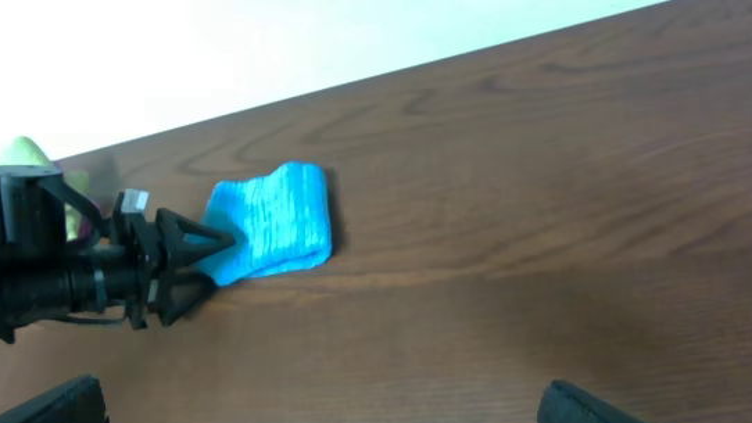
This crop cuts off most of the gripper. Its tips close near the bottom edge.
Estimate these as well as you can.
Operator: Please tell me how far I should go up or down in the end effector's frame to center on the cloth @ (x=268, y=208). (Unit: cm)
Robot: down: 9.2 cm
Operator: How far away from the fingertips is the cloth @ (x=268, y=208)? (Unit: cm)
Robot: 40.0 cm
